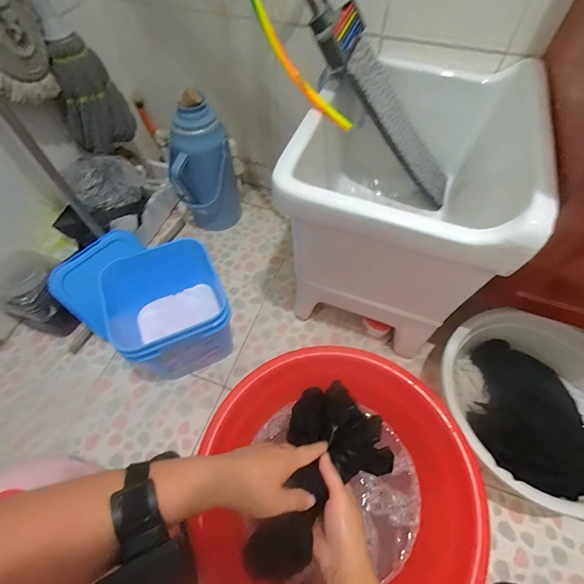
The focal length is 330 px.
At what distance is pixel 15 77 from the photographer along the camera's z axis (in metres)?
0.720

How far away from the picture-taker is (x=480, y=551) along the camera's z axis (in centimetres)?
50.7

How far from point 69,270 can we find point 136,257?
20.7 centimetres

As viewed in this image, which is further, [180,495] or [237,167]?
[237,167]

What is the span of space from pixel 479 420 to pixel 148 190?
1085mm

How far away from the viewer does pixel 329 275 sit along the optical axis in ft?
2.433

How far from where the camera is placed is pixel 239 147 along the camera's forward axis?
3.576 ft

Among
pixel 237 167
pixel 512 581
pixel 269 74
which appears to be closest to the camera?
pixel 512 581

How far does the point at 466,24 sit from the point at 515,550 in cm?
105.8

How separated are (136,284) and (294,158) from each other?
527 mm

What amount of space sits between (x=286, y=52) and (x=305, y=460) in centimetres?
88.1

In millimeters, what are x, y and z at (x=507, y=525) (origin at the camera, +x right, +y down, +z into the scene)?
(436, 473, 666)

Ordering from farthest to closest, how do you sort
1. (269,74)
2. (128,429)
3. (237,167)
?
(237,167) → (269,74) → (128,429)

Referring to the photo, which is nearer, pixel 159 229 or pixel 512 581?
pixel 512 581

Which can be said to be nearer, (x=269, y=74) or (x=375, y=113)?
(x=375, y=113)

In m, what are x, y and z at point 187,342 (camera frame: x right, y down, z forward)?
(-0.217, 0.105, 0.687)

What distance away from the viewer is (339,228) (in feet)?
1.906

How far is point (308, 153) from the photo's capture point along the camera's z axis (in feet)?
1.937

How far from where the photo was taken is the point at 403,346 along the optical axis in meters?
0.808

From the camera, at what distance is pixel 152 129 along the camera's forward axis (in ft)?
4.409

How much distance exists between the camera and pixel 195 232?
44.84 inches

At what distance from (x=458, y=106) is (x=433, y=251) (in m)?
0.493

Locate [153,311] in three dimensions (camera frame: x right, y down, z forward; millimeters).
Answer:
(-375, 52, 892)
